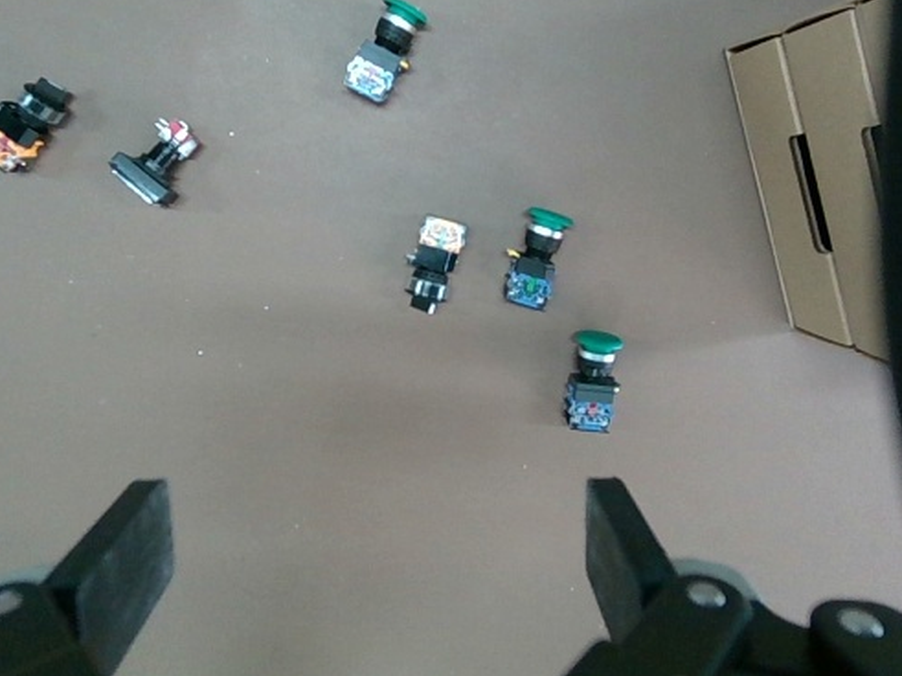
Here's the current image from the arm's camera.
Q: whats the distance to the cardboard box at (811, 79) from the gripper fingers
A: roughly 449 millimetres
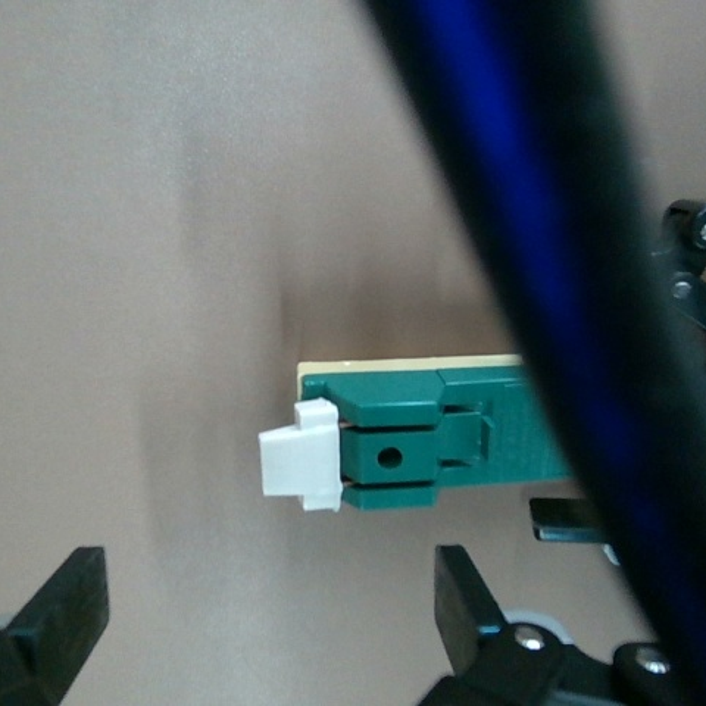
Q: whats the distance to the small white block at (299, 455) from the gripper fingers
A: roughly 38 millimetres
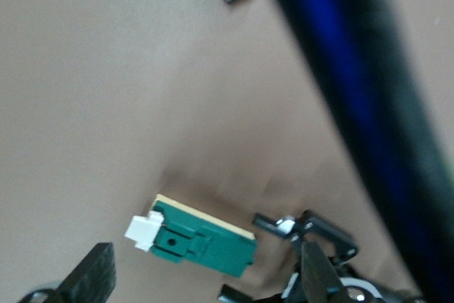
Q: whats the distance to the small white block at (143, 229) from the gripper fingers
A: roughly 163 millimetres
